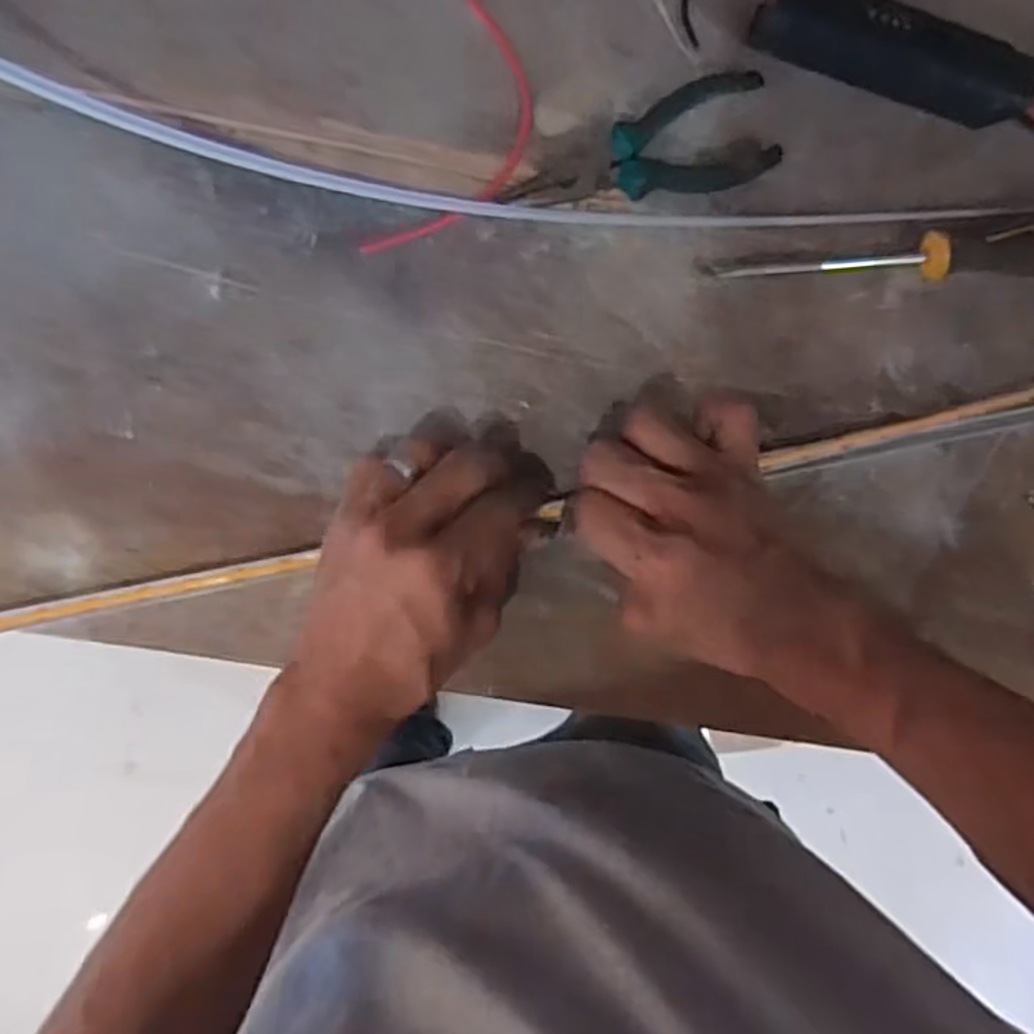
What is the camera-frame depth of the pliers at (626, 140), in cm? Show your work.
Edges: (498, 196), (763, 78)
Physical size parallel to the image plane ≈ 15.0 cm
Apparent size = √((763 − 498)² + (196 − 78)²) = 290 px
Focal length ≈ 840 px
Depth = focal length × physical size / apparent size = 840 × 15.0 / 290 = 43.4 cm
